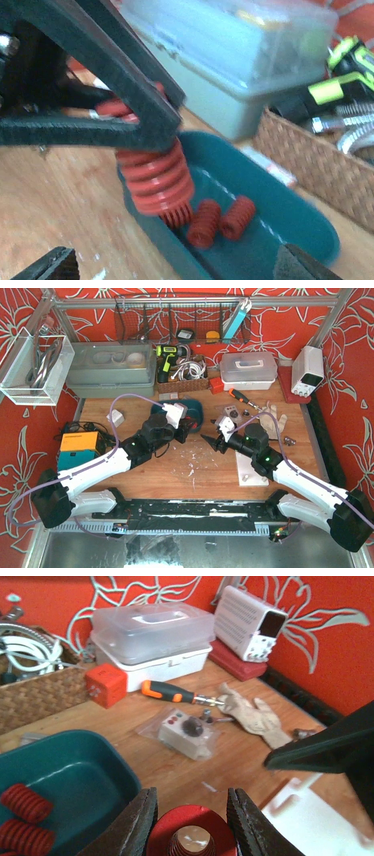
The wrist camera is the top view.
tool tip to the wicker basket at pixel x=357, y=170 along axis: 27.5 cm
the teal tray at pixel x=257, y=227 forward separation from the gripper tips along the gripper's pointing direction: 24.1 cm
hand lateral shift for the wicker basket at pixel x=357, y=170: right by 22.8 cm
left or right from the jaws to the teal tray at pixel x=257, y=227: right
